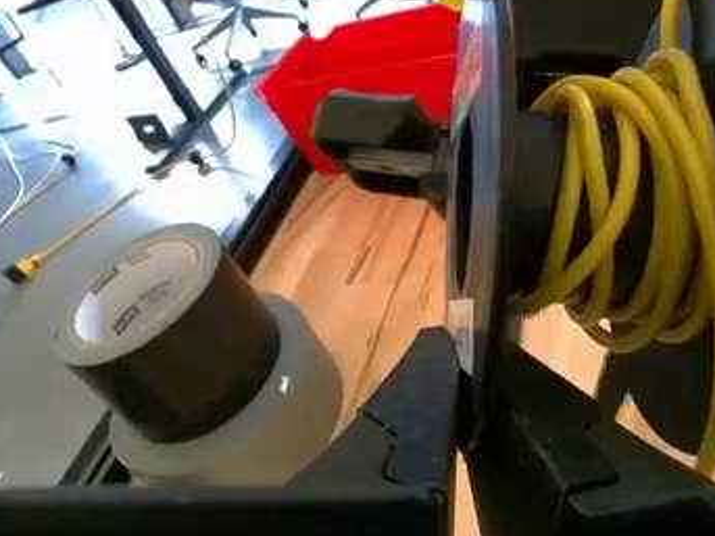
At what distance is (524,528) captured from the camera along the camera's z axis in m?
0.07

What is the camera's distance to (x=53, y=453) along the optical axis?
182.3cm

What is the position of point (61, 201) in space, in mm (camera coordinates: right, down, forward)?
(-1360, -309, 3156)

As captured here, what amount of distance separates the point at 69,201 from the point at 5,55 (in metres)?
1.46

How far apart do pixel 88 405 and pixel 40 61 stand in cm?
280.2

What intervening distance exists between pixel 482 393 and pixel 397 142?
0.15 m

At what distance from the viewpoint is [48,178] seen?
11.221 ft

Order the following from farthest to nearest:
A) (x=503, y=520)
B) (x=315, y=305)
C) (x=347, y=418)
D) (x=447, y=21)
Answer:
1. (x=447, y=21)
2. (x=315, y=305)
3. (x=347, y=418)
4. (x=503, y=520)

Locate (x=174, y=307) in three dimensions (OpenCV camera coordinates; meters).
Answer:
(-0.094, 0.020, 0.351)

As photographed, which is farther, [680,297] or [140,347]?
[140,347]

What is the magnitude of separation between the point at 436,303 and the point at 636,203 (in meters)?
0.36

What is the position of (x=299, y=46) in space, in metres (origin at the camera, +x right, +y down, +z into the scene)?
(-0.054, -0.208, 0.634)

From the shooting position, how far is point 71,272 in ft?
8.45

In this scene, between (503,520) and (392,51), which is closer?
(503,520)

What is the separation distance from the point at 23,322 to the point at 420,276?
2.30m

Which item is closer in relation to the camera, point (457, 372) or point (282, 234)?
point (457, 372)

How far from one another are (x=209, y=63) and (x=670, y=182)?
3710mm

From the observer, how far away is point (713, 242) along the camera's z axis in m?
0.09

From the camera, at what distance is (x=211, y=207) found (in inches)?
99.37

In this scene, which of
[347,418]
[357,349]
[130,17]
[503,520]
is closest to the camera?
[503,520]

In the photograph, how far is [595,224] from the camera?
0.324ft

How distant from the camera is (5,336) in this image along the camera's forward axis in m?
2.40

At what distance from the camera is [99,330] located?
37.2cm
